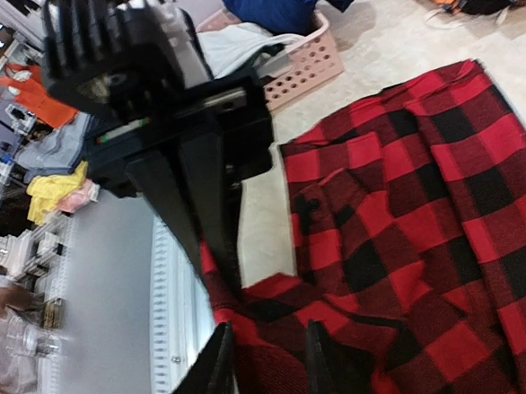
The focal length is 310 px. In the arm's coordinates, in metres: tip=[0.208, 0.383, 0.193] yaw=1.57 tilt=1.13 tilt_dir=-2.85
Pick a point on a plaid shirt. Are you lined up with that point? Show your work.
Plaid shirt: pixel (421, 189)
Where the gripper would land if lowered vertically: (379, 343)
Error right in the picture: about 0.064 m
Error up in the picture: about 0.128 m
Picture right, in the arm's axes = (cos(yaw), sin(yaw)) = (cos(1.57), sin(1.57)) = (0.001, 1.000)
Picture up, in the arm's axes = (-sin(yaw), cos(yaw)) = (-1.000, 0.001)
Move = error right * picture right + error up * picture up = 0.064 * (0.001, 1.000) + 0.128 * (-1.000, 0.001) = (-0.128, 0.064) m
Goal = tip + move = (0.208, 0.383) + (-0.128, 0.064) = (0.080, 0.447) m
Length of the move = sqrt((-0.128)^2 + 0.064^2) = 0.143 m
Lined up (within 0.02 m)? 0.143 >= 0.02, so no
